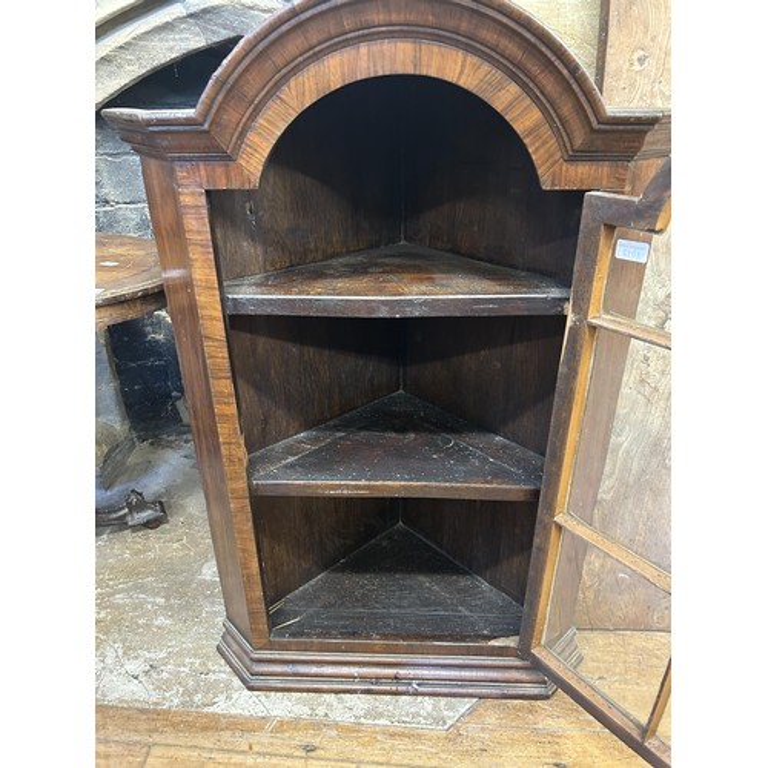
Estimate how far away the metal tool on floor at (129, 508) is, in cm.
178.6
